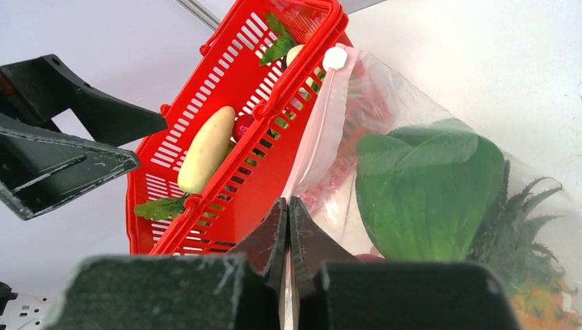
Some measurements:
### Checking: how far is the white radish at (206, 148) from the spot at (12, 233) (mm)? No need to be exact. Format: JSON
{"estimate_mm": 511}

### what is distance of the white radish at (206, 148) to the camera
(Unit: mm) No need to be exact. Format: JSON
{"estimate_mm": 556}

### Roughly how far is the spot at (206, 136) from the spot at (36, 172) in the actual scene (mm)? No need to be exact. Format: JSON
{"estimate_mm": 366}

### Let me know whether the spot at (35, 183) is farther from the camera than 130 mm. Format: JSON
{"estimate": true}

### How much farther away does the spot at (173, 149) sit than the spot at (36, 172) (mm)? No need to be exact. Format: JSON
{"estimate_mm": 425}

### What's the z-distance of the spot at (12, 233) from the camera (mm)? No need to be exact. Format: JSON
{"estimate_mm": 658}

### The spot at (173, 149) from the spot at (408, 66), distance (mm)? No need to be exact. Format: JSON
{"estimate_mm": 490}

